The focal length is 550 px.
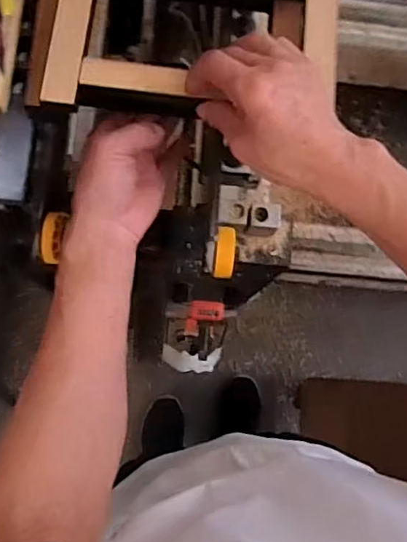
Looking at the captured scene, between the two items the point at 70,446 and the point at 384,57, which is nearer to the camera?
the point at 70,446

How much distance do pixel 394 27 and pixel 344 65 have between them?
0.658 ft

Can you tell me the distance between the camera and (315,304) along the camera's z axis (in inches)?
61.88

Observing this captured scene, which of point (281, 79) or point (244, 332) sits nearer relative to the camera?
point (281, 79)

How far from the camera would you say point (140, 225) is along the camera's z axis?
19.12 inches

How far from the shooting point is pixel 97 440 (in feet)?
1.337

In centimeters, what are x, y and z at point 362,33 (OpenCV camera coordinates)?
(40.4, -60.0, 141.1)

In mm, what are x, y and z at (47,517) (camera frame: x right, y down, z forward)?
(-103, 163, 362)

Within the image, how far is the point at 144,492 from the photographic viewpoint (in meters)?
0.498

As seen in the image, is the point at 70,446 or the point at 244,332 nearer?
the point at 70,446

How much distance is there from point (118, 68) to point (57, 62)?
0.049 metres

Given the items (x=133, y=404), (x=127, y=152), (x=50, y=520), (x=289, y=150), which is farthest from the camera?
(x=133, y=404)

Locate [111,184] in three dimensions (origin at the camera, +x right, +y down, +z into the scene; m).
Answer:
(-0.075, -0.070, 0.452)

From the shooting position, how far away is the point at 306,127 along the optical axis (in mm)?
397

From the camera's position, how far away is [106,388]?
42.8 centimetres

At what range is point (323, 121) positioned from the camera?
40.9 cm

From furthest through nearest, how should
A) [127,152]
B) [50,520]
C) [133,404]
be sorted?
[133,404], [127,152], [50,520]

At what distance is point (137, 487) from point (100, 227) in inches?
10.11

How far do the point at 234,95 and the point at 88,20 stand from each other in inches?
6.39

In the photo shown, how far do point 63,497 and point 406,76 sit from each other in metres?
1.472

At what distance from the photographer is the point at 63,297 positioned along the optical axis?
43.8cm

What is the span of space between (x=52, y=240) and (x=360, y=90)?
4.686 feet

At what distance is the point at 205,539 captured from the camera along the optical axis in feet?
1.147
